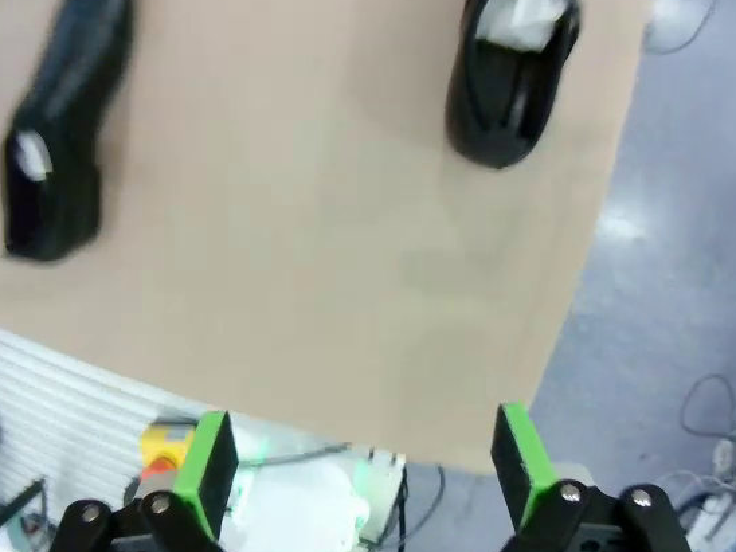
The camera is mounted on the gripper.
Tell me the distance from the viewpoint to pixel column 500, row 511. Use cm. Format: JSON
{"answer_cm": 147.0}
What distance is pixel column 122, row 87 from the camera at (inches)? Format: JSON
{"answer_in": 14.3}
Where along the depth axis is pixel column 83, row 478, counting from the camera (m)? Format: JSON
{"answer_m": 0.664}
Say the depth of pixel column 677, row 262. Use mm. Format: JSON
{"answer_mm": 1244}
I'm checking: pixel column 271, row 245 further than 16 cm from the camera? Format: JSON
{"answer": true}
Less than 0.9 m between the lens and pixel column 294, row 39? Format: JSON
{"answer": true}
